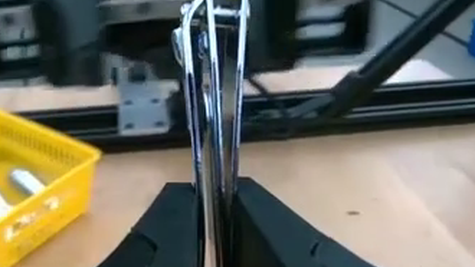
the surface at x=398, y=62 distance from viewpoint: 48.6 centimeters.
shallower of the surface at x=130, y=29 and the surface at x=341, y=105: The surface at x=130, y=29.
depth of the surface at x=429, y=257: 36.6 centimeters.
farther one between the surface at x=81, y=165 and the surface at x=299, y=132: The surface at x=299, y=132.
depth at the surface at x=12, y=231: 31.0 centimeters.
